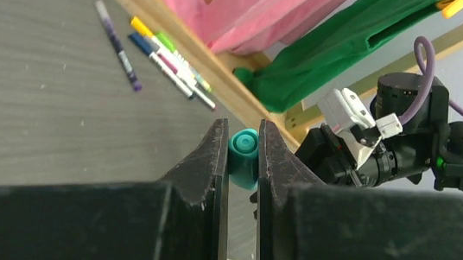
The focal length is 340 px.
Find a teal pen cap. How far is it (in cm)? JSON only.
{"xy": [244, 142], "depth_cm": 11.8}
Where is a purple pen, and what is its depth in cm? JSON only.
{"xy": [102, 10], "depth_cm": 47.9}
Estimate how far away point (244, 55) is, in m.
0.833
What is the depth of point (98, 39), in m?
0.449
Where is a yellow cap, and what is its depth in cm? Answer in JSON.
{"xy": [136, 23], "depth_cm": 52.6}
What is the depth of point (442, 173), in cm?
35.6
